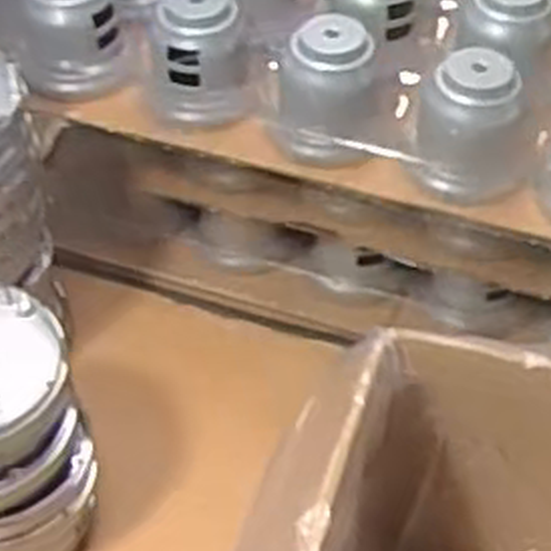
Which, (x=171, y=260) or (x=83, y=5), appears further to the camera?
(x=171, y=260)

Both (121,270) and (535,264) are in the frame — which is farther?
(121,270)

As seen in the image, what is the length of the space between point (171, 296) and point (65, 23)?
0.844 ft

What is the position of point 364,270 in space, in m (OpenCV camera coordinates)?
(0.075, -0.004, 0.964)

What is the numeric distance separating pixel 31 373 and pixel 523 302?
407 mm

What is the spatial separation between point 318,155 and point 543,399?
0.261 m

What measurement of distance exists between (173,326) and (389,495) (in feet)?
0.899

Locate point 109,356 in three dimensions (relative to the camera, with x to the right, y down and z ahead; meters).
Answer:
(-0.138, 0.068, 0.957)

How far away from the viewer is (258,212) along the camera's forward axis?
3.122ft

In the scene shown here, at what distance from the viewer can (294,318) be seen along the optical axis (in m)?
0.977

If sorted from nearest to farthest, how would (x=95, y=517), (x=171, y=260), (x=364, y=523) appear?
(x=364, y=523), (x=95, y=517), (x=171, y=260)

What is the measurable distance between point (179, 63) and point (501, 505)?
0.389 metres

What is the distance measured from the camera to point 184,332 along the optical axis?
37.80 inches

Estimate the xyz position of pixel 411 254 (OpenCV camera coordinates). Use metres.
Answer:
(0.110, -0.017, 0.933)

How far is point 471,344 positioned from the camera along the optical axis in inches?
26.54

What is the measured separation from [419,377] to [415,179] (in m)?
0.188

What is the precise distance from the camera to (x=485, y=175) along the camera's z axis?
82.7cm

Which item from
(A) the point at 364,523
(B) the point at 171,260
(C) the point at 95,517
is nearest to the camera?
(A) the point at 364,523

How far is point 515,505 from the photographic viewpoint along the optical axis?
746 mm

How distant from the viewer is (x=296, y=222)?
947 millimetres

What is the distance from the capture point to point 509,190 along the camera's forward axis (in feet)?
2.684

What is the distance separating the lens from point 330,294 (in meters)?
0.979

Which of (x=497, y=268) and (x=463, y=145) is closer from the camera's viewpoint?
(x=463, y=145)
